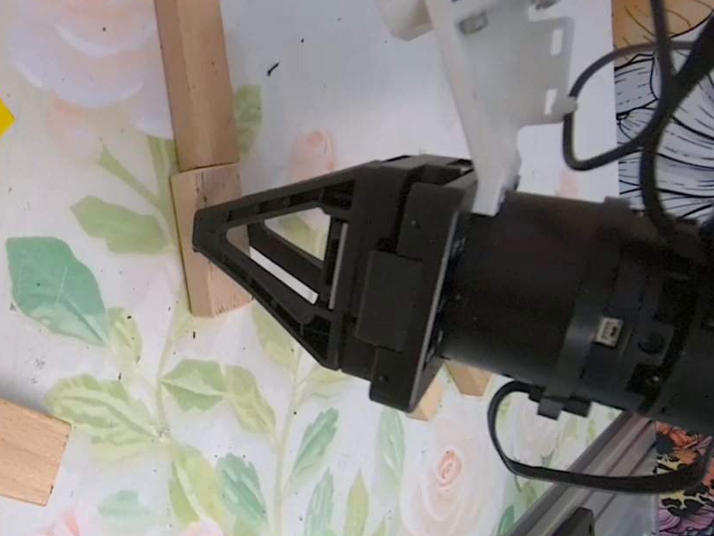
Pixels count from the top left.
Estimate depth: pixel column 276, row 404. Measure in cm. approx. 29.8 cm
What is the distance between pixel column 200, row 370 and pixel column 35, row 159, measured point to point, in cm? approx. 11.3 cm
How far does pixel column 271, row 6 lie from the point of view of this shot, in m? approx. 0.301 m
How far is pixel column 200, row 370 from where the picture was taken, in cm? approx. 25.7 cm
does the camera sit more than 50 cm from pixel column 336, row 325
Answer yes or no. no
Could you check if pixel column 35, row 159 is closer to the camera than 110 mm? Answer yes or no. no
